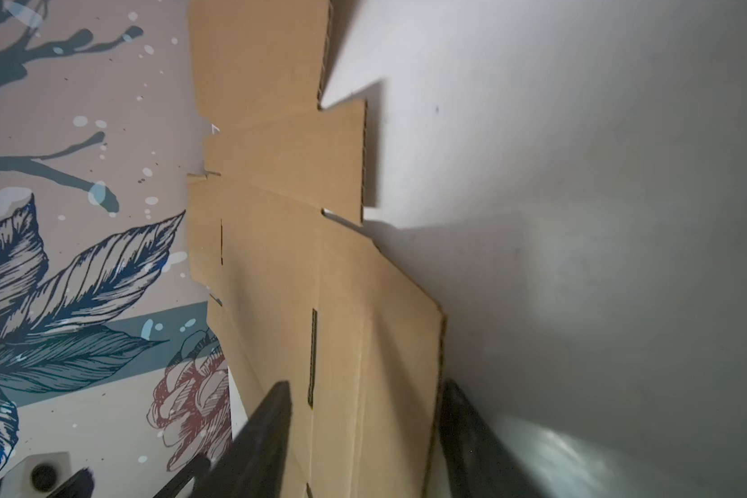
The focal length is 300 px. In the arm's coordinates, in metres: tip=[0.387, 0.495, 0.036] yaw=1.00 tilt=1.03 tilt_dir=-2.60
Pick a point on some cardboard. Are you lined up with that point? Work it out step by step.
Cardboard: at (320, 319)
Where the gripper would land if it went straight down: (413, 377)
Gap right in the picture ≈ -0.072 m
Gap up in the picture ≈ -0.003 m
Picture right, in the arm's axes = (cos(yaw), sin(yaw)) = (cos(1.00), sin(1.00)) = (0.540, 0.841)
Picture up, in the arm's axes = (-sin(yaw), cos(yaw)) = (-0.841, 0.540)
Move = gap right · picture right + gap up · picture up = -0.072 · (0.540, 0.841) + (-0.003) · (-0.841, 0.540) = (-0.036, -0.062) m
Target = tip + move = (0.387, 0.495) + (-0.036, -0.062) = (0.351, 0.433) m
Distance to move = √((-0.036)² + (-0.062)²) = 0.072 m
Lined up (within 0.02 m)? 0.072 ≥ 0.02, so no
